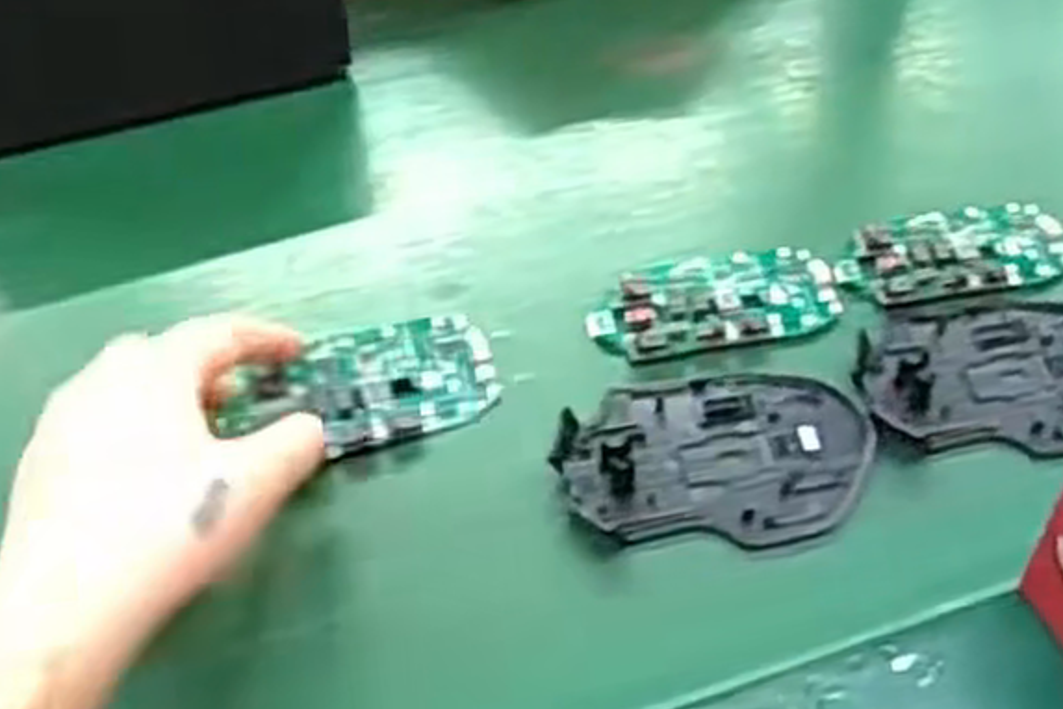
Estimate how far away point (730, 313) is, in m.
0.579
